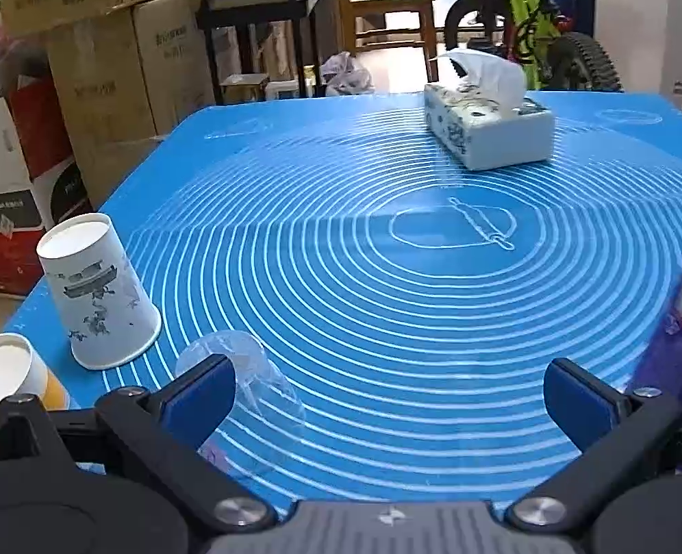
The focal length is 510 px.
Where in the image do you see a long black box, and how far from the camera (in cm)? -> I'd need a view that shows the long black box, and this one doesn't.
